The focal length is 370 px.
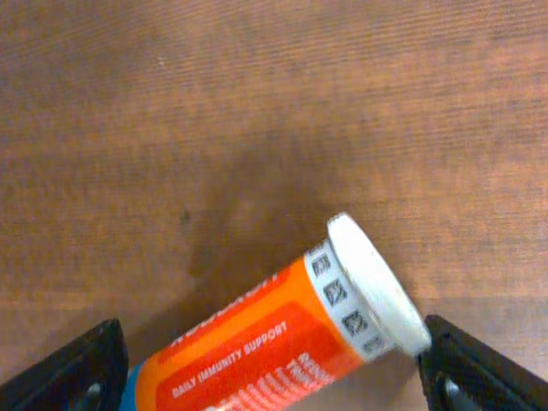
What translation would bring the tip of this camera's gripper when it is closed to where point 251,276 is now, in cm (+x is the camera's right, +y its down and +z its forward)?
(-0.7, -1.2, 2.0)

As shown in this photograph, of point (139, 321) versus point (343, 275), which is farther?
point (139, 321)

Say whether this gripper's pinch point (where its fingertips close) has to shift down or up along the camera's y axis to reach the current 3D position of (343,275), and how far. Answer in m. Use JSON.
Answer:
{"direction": "up", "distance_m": 0.020}

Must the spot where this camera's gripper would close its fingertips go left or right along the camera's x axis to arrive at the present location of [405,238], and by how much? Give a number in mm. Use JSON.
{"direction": "right", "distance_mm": 37}

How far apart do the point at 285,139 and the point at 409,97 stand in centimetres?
3.8

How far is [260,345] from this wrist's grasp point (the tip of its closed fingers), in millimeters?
16

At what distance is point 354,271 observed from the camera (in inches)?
2.88

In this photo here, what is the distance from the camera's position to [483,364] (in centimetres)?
6.8

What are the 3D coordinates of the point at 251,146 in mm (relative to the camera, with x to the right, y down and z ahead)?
(-7, -18, 117)

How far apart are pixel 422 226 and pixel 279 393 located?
0.058 m

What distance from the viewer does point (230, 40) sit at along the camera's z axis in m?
0.120

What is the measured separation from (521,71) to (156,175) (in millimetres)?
112

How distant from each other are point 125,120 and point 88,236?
4.3 cm

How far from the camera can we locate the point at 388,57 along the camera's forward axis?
0.351ft

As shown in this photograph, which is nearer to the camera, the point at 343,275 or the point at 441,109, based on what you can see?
the point at 343,275

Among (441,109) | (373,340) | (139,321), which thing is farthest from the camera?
(139,321)

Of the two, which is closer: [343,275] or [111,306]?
[343,275]

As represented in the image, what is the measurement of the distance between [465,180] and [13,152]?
0.159 m

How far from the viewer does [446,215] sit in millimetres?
101

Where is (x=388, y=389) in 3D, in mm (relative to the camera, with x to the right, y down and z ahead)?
(32, 52, 104)

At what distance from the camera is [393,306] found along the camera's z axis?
71mm

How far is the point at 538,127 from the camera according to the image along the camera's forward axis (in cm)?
9.6

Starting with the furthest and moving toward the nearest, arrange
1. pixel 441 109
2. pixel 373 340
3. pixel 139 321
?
pixel 139 321, pixel 441 109, pixel 373 340

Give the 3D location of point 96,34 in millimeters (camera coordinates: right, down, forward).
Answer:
(-64, -62, 134)

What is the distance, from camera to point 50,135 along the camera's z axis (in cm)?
13.8

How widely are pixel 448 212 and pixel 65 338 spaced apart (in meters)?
0.135

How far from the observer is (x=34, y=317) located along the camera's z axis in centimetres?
13.7
